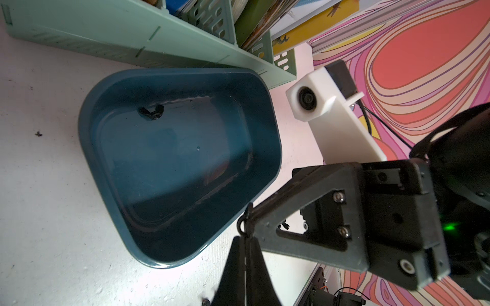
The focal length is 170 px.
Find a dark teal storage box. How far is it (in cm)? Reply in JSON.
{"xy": [181, 169], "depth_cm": 22.2}
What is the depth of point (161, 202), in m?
0.201
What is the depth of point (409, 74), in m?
0.533
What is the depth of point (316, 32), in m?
0.253
